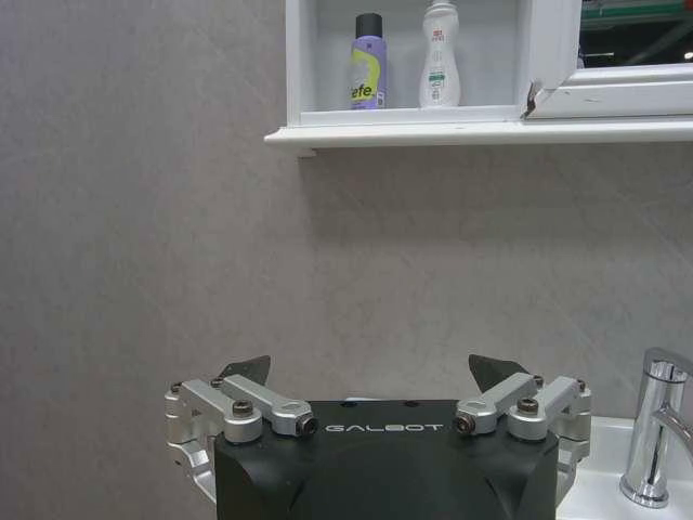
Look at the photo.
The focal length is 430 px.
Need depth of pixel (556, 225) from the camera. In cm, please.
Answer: 56.7 cm
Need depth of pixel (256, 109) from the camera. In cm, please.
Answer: 61.9 cm
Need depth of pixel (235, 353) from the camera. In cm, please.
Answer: 68.4 cm
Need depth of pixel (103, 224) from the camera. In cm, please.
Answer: 69.5 cm
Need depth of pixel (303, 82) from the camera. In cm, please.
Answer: 52.3 cm
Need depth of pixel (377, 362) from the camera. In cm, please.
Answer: 64.3 cm
